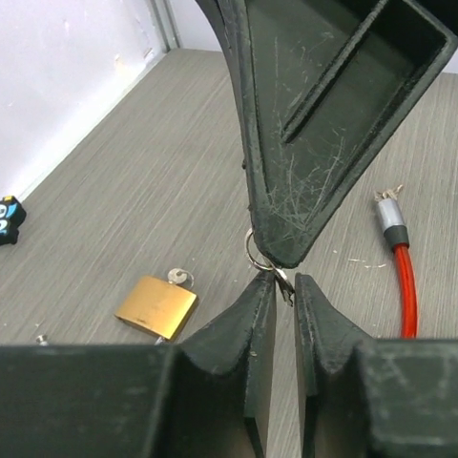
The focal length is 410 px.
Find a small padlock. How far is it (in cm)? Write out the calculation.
Pixel: (157, 307)
Opposite edges: (144, 330), (170, 281)
Span in the image = √((170 − 144)² + (330 − 281)²) = 55 px
Physical span ≈ 5.3 cm
Distance = focal length × physical span ÷ span in the image = 410 × 5.3 ÷ 55 = 39.5 cm
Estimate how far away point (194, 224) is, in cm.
48.1
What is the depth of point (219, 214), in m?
0.49
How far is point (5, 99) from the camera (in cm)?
51.6
